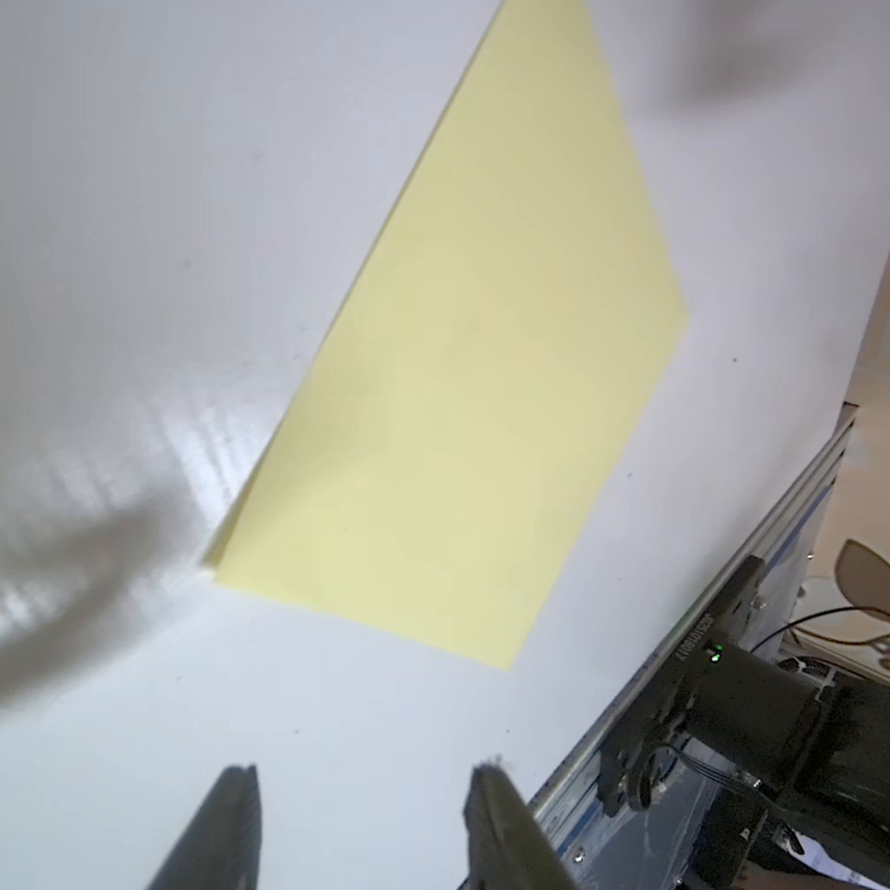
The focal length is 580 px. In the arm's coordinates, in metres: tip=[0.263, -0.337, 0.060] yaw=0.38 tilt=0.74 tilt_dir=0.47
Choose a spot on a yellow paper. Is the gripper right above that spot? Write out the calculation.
Yellow paper: pixel (451, 438)
Going straight down, the gripper lands at: (227, 653)
Gap right in the image ~ 0.066 m
Gap up in the image ~ 0.032 m
Image right, in the arm's axes = (cos(yaw), sin(yaw)) = (cos(0.38), sin(0.38)) = (0.929, 0.371)
Image up, in the arm's axes = (-sin(yaw), cos(yaw)) = (-0.371, 0.929)
Move = gap right * image right + gap up * image up = 0.066 * (0.929, 0.371) + 0.032 * (-0.371, 0.929) = (0.049, 0.054) m
Goal = tip + move = (0.263, -0.337) + (0.049, 0.054) = (0.312, -0.283) m
Length of the move = sqrt(0.049**2 + 0.054**2) = 0.073 m
Lined up (within 0.02 m)? 0.073 >= 0.02, so no
